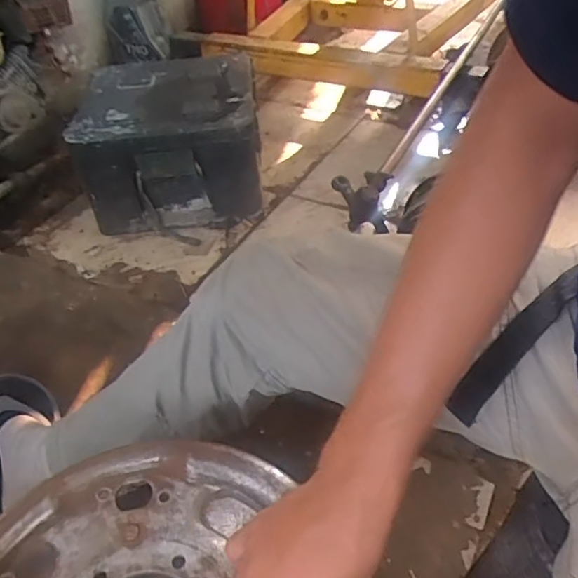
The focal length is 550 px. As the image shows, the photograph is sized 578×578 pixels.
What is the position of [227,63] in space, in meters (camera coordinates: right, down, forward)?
(-0.140, -0.513, 1.260)

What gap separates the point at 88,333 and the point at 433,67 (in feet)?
3.222

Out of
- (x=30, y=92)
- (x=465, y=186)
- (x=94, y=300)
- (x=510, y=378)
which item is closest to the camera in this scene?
(x=465, y=186)

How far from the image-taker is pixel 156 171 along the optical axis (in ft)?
3.527

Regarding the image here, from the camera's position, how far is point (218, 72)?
1216 mm

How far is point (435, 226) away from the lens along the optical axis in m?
0.313

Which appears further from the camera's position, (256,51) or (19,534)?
(256,51)

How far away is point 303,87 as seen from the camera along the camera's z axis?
1.581m

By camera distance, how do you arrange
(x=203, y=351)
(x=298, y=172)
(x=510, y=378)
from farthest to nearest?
(x=298, y=172)
(x=203, y=351)
(x=510, y=378)

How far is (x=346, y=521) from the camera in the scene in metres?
0.313

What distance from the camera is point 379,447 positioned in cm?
31.6

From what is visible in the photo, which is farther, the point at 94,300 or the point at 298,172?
the point at 298,172

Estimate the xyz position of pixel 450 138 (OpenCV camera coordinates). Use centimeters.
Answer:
(42.5, -39.5, 145.3)

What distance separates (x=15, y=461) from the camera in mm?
672

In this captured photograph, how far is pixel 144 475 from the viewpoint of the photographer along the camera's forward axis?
45.9 centimetres

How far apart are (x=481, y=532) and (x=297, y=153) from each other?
98.6 centimetres

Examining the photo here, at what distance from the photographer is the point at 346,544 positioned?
1.023 feet

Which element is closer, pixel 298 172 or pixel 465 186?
pixel 465 186

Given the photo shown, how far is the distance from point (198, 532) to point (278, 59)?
1.282 meters

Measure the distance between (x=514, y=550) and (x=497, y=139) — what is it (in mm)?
287

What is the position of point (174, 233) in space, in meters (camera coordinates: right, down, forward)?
(-0.241, -0.116, 1.164)

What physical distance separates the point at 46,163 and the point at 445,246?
41.96 inches

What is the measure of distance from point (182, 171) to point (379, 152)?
54.2 cm
